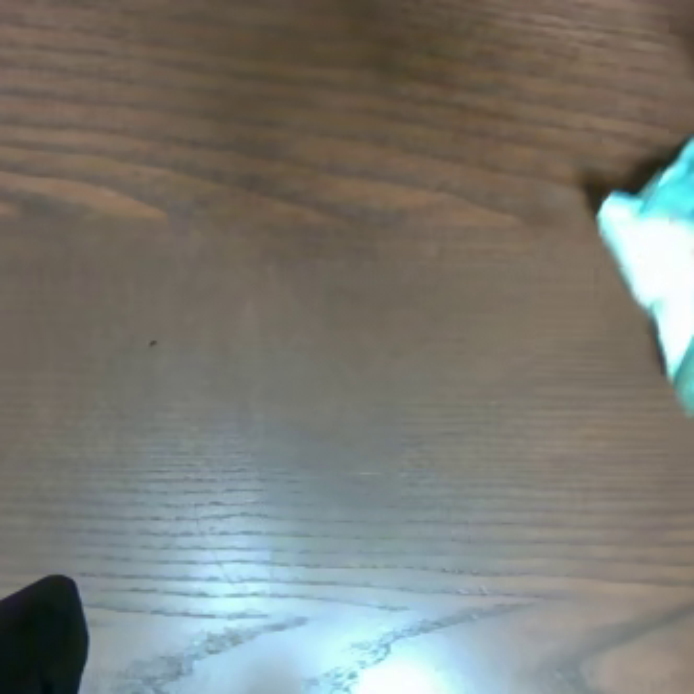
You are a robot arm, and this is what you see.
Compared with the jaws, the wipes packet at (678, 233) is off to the right.
